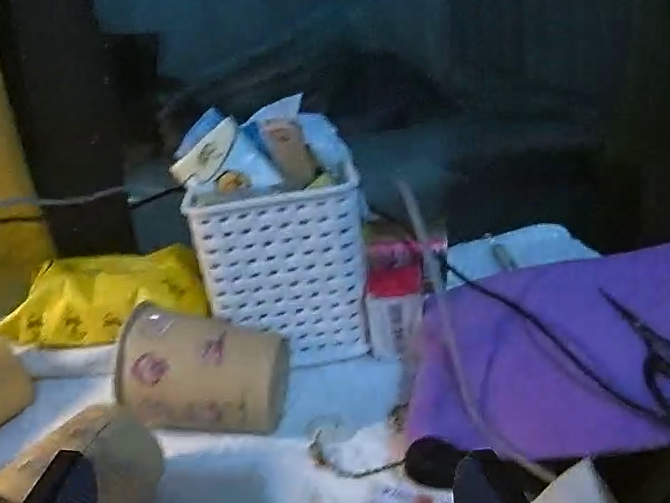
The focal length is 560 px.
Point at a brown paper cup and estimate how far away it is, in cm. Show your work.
Location: (189, 372)
Opposite edges: (188, 428), (213, 318)
Span in the image = √((213 - 188)² + (428 - 318)²) = 113 px
Physical span ≈ 6.0 cm
Depth = focal length × physical span / span in the image = 560 × 6.0 / 113 = 29.7 cm
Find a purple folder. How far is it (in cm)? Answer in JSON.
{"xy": [529, 392], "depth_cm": 25.4}
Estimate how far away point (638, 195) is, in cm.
73.9
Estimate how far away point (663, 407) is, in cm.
21.9
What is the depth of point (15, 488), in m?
0.19
